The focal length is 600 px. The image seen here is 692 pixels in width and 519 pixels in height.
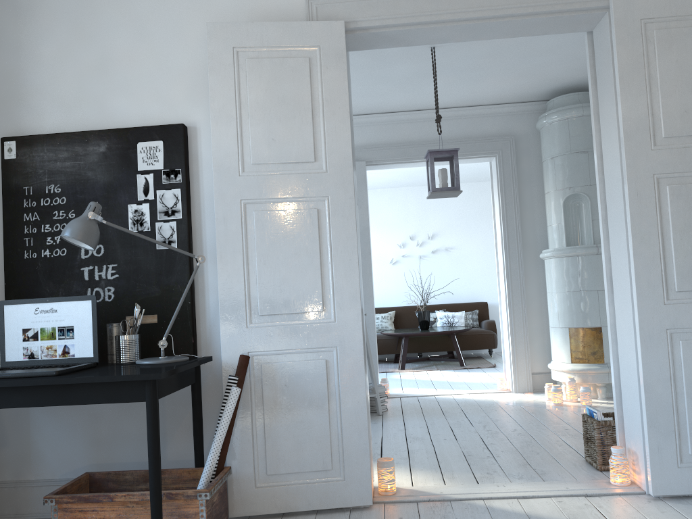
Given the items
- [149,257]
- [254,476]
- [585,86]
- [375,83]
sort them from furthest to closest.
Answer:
[585,86] > [375,83] > [149,257] > [254,476]

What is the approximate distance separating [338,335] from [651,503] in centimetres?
159

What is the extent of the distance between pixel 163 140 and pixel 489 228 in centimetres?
761

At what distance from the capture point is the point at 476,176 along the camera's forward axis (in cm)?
946

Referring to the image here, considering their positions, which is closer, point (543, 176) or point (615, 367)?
point (615, 367)

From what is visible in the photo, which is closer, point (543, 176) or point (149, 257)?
point (149, 257)

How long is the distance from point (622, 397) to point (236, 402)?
6.32 ft

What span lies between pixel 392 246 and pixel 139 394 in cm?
789

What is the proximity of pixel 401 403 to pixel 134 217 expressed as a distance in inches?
138

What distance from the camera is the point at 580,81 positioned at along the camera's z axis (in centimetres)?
535

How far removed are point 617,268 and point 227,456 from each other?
2103 millimetres

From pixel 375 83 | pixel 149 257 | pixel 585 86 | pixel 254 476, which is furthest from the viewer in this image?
pixel 585 86

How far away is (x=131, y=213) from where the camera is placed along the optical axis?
2.97 meters

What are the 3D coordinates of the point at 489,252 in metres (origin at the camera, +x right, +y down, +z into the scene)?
(2.36, -0.30, 9.83)

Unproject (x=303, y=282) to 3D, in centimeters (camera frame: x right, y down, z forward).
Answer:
(-20, 6, 284)

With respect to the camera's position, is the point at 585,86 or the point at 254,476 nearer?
the point at 254,476

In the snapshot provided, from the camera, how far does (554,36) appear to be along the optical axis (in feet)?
14.3

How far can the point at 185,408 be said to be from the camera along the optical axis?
2.96 meters

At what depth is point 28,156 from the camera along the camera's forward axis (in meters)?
3.02

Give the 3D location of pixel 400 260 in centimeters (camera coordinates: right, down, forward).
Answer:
(90, -17, 992)

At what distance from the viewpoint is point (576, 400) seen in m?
5.14

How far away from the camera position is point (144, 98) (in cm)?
305

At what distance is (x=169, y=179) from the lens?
296cm
